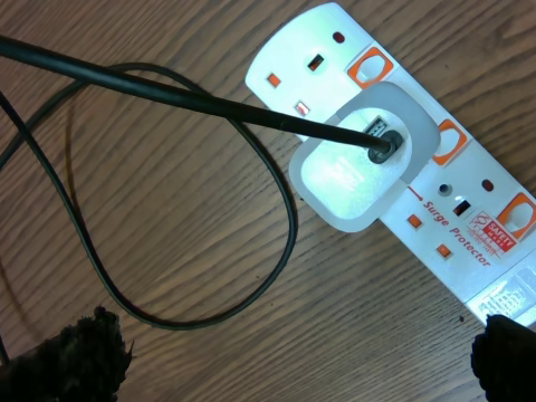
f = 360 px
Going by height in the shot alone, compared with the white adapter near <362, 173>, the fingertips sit lower.
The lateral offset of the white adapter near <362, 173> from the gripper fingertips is 2.4 centimeters right.
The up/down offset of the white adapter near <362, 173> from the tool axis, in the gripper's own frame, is 1.3 centimeters up.
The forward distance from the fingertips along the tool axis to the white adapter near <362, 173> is 8.4 centimeters.
